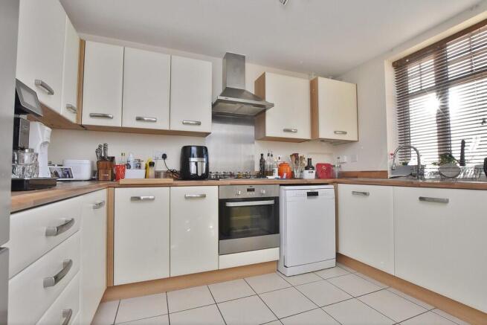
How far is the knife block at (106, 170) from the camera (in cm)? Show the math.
Edge pixels: (104, 159), (104, 181)
Actual span ≈ 19.5 cm
Span in pixels = 181 - 159 = 22 px
Focal length ≈ 200 px
Depth = focal length × actual span / span in pixels = 200 × 19.5 / 22 = 177.3 cm
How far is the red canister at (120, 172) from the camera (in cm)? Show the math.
Edge pixels: (118, 163), (118, 180)
Actual span ≈ 14.6 cm
Span in pixels = 180 - 163 = 17 px
Depth = focal length × actual span / span in pixels = 200 × 14.6 / 17 = 171.8 cm
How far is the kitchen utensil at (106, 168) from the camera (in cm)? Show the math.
Edge pixels: (108, 157), (108, 181)
Actual span ≈ 20.9 cm
Span in pixels = 181 - 157 = 24 px
Depth = focal length × actual span / span in pixels = 200 × 20.9 / 24 = 174.2 cm
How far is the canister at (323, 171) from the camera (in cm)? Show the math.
Edge pixels: (315, 170), (333, 170)
Actual span ≈ 23.5 cm
Span in pixels = 333 - 315 = 18 px
Depth = focal length × actual span / span in pixels = 200 × 23.5 / 18 = 261.1 cm
